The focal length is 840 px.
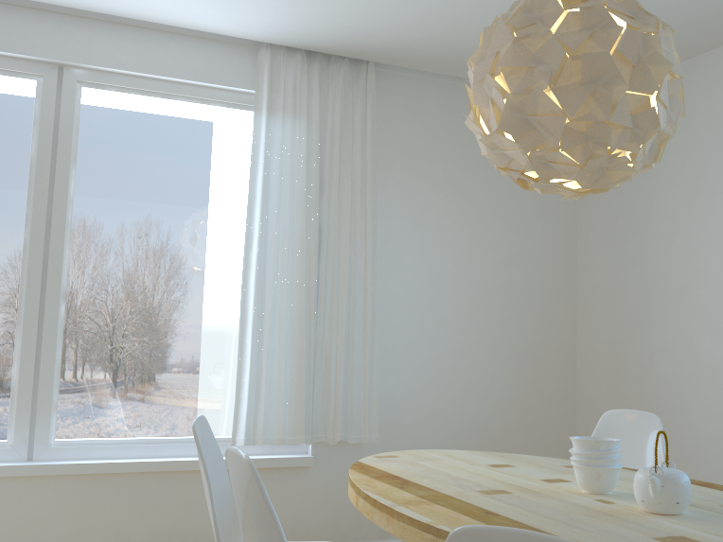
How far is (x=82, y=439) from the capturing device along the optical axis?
4133 mm

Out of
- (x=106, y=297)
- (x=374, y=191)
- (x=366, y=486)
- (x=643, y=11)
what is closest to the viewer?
(x=643, y=11)

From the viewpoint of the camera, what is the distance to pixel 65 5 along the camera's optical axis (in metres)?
4.02

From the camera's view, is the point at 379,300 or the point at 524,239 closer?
the point at 379,300

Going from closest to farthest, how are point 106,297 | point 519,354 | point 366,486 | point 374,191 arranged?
1. point 366,486
2. point 106,297
3. point 374,191
4. point 519,354

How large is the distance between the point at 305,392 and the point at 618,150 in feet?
8.11

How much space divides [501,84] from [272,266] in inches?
89.2

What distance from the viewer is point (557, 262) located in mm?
5139

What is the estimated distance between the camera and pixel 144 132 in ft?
14.2

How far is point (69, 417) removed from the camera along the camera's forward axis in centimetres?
412

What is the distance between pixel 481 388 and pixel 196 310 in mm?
1697

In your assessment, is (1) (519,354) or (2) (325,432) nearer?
(2) (325,432)

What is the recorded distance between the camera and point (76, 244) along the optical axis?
4.18m

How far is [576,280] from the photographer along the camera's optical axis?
5.18 m

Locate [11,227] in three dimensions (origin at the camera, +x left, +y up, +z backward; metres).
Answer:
(1.67, 0.21, -4.07)

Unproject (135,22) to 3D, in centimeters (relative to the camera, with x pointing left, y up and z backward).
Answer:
(114, 126, -425)

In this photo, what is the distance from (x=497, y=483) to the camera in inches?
102

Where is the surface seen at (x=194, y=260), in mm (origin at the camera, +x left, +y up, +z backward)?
(867, 55, -4392)

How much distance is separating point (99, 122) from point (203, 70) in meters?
0.59

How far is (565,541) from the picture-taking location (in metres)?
1.11

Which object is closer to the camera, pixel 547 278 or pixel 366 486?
pixel 366 486

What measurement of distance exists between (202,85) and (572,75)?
106 inches

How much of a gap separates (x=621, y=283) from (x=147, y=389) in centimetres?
268
